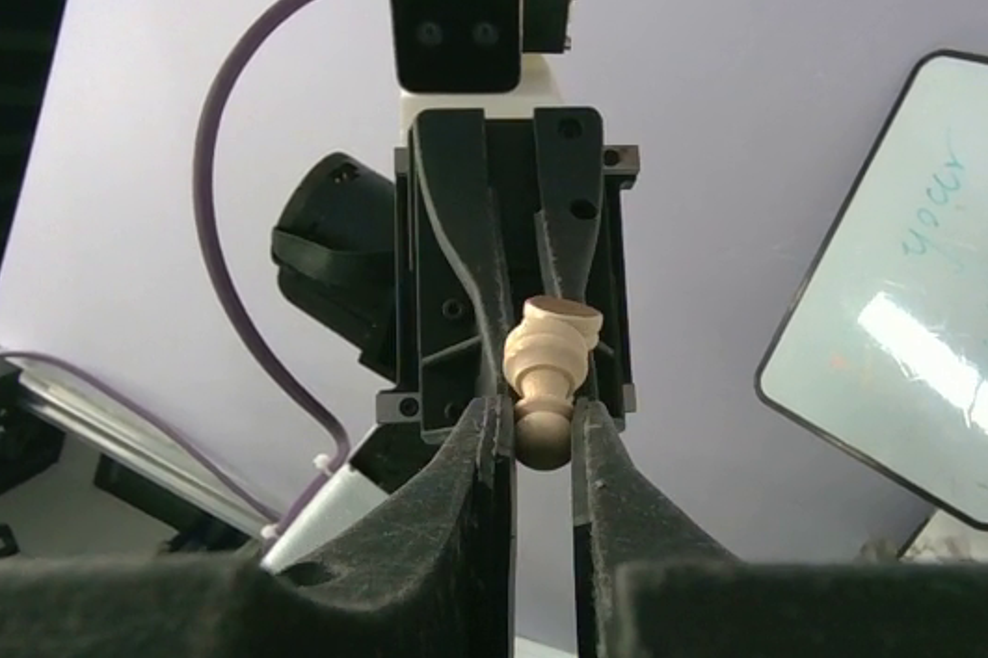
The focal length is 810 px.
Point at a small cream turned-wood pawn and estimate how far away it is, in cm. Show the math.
Location: (551, 341)
Edge pixels: (505, 373), (575, 390)
Span in the image = sqrt((575 - 505)^2 + (390 - 373)^2) = 72 px
Physical span: about 1.3 cm
Distance = focal length * physical span / span in the image = 810 * 1.3 / 72 = 14.6 cm
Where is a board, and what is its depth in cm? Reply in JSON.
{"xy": [985, 266], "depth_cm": 54.6}
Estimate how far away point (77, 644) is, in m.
0.033
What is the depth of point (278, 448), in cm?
84.7
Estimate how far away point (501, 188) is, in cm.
25.0
